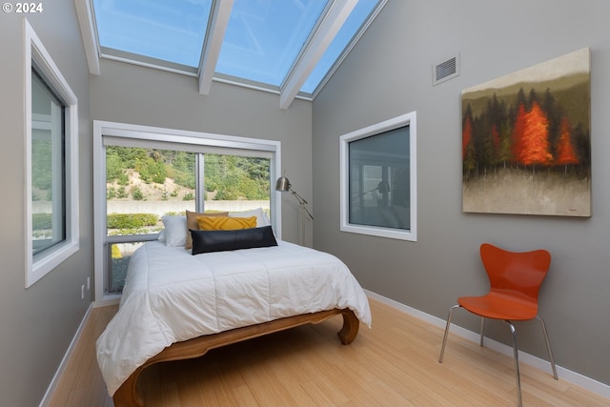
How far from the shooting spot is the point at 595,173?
67.2 inches

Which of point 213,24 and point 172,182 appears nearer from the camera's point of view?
point 213,24

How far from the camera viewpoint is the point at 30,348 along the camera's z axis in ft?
4.65

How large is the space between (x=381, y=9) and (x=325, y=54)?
2.94ft

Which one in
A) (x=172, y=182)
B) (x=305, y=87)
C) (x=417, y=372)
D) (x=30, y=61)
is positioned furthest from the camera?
(x=305, y=87)

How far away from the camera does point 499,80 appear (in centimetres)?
213

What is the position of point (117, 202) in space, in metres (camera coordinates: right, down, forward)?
(-2.19, -0.01, 3.32)

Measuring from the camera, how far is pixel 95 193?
308 centimetres

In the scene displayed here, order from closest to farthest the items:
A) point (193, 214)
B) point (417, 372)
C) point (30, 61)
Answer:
point (30, 61)
point (417, 372)
point (193, 214)

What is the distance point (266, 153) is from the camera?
13.7 ft

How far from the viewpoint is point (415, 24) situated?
279cm

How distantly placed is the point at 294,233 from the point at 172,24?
2963 millimetres

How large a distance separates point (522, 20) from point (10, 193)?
3.21m

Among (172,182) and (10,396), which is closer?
(10,396)

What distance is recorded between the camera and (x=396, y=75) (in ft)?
9.81

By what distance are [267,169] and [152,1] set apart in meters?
2.28

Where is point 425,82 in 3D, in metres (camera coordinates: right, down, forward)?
(1.15, -1.15, 2.70)

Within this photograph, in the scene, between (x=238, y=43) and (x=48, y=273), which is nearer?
(x=48, y=273)

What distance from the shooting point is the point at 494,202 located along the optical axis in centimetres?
218

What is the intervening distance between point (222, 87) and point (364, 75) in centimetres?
187

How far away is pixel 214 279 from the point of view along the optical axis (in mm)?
1758

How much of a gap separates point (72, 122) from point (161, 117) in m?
1.14

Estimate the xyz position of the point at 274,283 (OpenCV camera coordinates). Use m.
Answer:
(-0.21, 0.54, 1.92)
